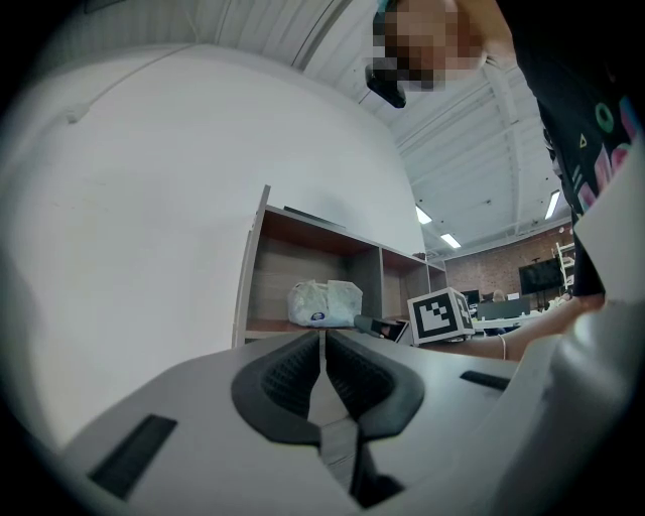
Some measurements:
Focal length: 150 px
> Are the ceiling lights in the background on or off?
On
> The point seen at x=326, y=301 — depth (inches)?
approximately 12.0 inches
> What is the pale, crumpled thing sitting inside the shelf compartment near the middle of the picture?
A plastic bag
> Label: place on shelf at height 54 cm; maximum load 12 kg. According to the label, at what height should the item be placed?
54 cm
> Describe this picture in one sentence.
A wide-angle view past a black gripper shows a wooden shelf unit holding a white plastic bag against a white wall, with a cube bearing a black-and-white marker and a person leaning in on the right.
